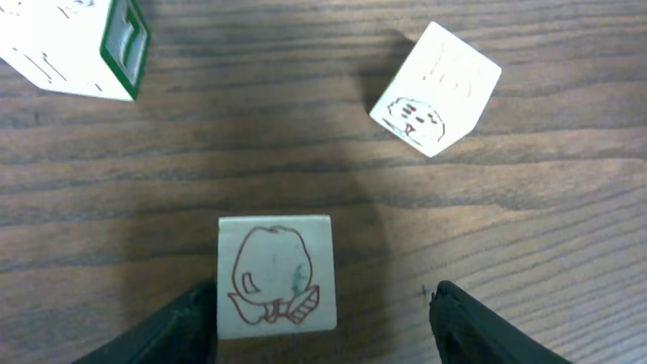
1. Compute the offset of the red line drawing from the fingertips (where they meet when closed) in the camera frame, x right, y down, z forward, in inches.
(-0.5, -0.4, -0.4)
